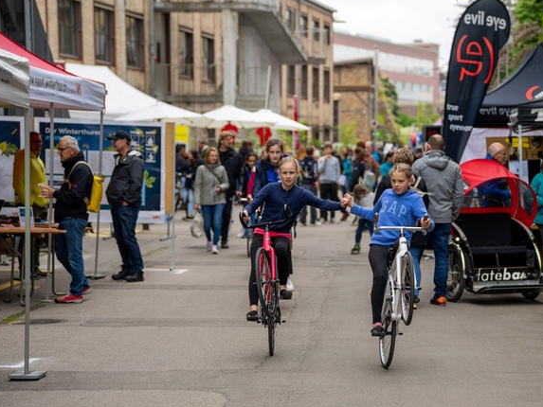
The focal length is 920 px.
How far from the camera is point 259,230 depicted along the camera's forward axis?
30.9ft

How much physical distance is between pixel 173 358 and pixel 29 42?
950cm

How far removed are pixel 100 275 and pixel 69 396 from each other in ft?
23.4

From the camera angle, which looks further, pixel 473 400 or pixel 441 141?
pixel 441 141

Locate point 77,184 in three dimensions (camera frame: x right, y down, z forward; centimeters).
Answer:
(-240, -24, 1145)

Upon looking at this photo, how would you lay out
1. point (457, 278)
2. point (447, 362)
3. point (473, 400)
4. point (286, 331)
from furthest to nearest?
point (457, 278) → point (286, 331) → point (447, 362) → point (473, 400)

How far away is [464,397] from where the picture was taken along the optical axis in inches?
281

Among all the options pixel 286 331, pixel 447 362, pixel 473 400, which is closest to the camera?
pixel 473 400

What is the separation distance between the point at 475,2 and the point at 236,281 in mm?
5566

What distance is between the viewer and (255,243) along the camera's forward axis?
9.39m

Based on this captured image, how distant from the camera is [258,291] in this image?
8.67 metres

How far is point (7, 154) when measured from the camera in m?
13.8

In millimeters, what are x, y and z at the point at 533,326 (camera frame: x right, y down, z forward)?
(2965, 1387, 10276)

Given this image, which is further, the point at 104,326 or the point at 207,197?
the point at 207,197

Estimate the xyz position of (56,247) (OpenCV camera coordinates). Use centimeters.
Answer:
(-281, 58, 1212)

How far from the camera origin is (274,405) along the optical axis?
22.6 ft

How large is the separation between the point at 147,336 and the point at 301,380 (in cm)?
254

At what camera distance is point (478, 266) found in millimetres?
12138

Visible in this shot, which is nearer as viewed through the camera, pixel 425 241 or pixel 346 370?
pixel 346 370

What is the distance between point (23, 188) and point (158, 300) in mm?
2434

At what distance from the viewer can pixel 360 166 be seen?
73.0ft

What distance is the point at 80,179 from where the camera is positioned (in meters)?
11.5

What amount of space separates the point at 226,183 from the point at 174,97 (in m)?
23.9
